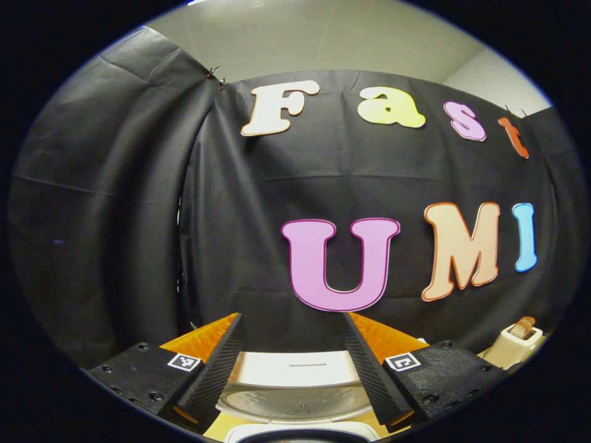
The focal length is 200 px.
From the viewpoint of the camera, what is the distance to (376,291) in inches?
16.56

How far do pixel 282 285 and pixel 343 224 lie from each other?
9.32 inches

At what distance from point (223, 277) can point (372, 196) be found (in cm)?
47.6

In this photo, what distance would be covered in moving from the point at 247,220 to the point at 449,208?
0.56 m

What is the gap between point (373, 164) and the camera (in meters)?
0.49

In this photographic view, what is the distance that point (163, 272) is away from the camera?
42.4 cm

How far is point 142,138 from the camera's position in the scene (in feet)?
1.18

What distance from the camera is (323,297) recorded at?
1.468 feet

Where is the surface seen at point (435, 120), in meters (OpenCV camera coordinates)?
(0.498, -0.411, 0.477)

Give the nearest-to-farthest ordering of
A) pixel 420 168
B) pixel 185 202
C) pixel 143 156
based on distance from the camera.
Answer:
1. pixel 143 156
2. pixel 420 168
3. pixel 185 202

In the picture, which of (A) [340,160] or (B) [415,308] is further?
(A) [340,160]

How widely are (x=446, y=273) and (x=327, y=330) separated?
35.3cm

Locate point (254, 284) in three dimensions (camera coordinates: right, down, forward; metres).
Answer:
(-0.110, 0.193, 0.498)

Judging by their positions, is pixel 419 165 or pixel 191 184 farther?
pixel 191 184

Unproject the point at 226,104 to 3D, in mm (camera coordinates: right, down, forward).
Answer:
(-294, -566, 664)

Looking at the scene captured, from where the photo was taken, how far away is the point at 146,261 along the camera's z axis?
1.265 feet

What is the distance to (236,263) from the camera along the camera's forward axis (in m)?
0.52

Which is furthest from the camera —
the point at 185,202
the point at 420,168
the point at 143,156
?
the point at 185,202

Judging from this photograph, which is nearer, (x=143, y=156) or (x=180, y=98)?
(x=143, y=156)

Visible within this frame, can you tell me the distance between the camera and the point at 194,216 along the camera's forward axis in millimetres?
529

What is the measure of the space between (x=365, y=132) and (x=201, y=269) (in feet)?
2.22

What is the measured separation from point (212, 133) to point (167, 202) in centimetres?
33.7

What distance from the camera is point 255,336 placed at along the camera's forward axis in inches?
18.05
